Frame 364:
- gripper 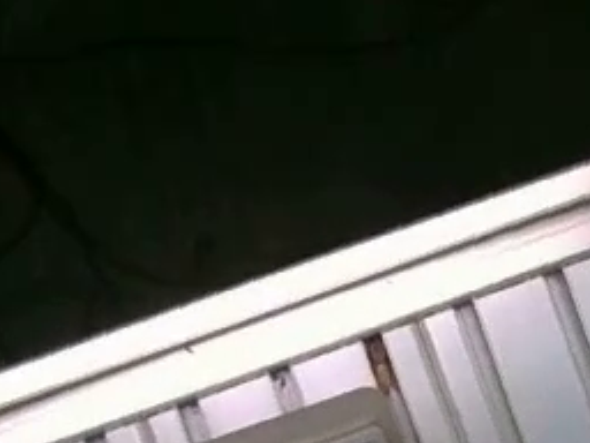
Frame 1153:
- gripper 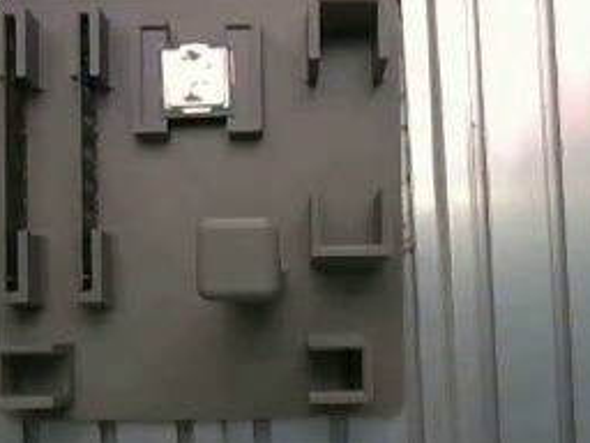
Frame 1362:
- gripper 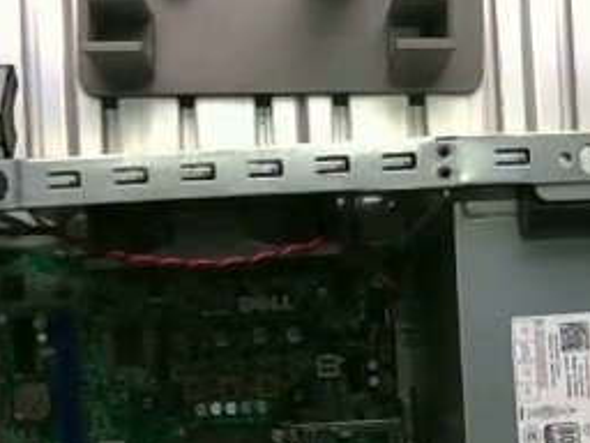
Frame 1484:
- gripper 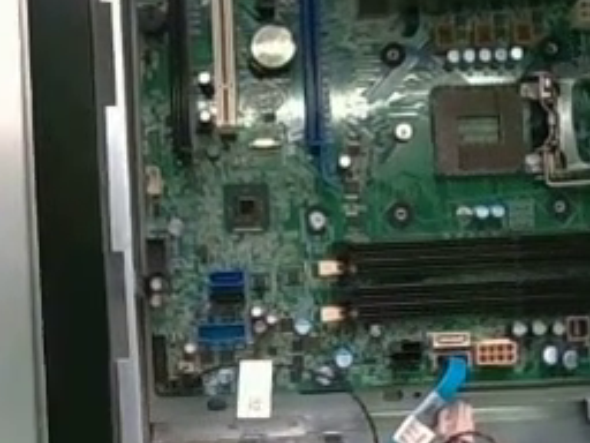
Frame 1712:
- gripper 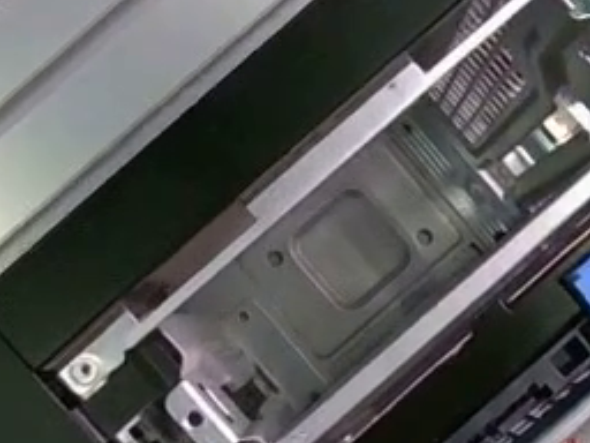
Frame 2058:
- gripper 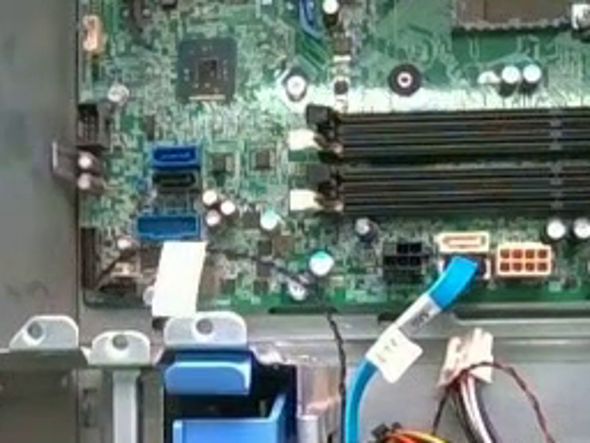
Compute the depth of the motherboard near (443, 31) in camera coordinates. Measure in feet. 1.1 ft
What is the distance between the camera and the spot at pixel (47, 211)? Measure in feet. 1.0 ft
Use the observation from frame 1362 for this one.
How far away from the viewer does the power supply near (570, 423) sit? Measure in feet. 1.0 ft
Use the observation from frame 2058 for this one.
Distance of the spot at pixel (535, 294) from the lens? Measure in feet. 1.0 ft
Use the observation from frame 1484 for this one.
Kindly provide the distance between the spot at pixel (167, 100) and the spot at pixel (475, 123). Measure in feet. 0.5 ft
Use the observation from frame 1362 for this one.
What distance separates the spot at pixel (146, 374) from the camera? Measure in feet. 1.5 ft
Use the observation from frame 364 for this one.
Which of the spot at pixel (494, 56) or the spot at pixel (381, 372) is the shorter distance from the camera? the spot at pixel (381, 372)
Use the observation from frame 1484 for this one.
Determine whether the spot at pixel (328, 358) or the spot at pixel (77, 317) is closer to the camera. the spot at pixel (77, 317)
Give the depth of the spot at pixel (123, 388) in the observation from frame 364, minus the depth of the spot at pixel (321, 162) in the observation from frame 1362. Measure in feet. 0.2 ft
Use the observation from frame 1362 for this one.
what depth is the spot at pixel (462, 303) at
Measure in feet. 1.0 ft
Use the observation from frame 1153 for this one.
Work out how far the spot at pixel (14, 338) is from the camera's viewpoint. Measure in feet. 1.5 ft
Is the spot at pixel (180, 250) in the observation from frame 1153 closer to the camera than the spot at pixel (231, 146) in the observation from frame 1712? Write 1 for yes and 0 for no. 0
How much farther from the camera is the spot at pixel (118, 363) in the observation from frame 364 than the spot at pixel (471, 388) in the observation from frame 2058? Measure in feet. 0.2 ft
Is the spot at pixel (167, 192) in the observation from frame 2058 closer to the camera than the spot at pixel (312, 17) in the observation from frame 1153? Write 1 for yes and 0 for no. 1
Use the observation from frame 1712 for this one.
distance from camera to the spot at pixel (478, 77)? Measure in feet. 0.9 ft
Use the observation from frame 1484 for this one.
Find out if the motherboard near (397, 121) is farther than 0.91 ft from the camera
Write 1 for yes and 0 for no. 1
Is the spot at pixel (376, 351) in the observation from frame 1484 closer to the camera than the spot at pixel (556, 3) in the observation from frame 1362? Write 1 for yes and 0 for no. 1
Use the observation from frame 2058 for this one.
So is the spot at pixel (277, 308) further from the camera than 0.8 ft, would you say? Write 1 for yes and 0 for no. 1
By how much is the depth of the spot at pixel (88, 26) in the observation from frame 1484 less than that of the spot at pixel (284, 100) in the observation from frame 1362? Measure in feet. 0.7 ft
